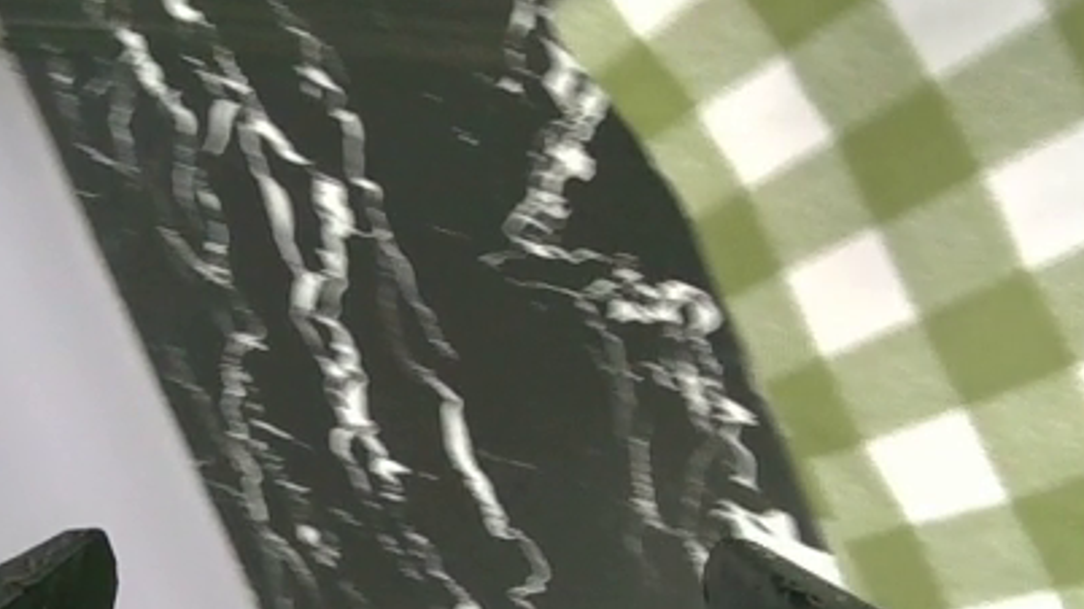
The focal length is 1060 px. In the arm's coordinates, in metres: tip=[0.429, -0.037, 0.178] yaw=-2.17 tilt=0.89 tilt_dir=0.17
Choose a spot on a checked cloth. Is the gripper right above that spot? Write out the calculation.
Checked cloth: at (942, 52)
Spot straight below the gripper: (823, 377)
Gap right in the image ≈ 0.020 m
Gap up in the image ≈ 0.078 m
Image right, in the arm's axes = (cos(yaw), sin(yaw)) = (cos(-2.17), sin(-2.17)) = (-0.564, -0.826)
Image up, in the arm's axes = (-sin(yaw), cos(yaw)) = (0.826, -0.564)
Move = gap right × image right + gap up × image up = 0.020 × (-0.564, -0.826) + 0.078 × (0.826, -0.564) = (0.053, -0.061) m
New position = tip + move = (0.429, -0.037) + (0.053, -0.061) = (0.482, -0.098) m
Length of the move = √(0.053² + (-0.061)²) = 0.081 m
Lined up (within 0.02 m)? 0.081 ≥ 0.02, so no
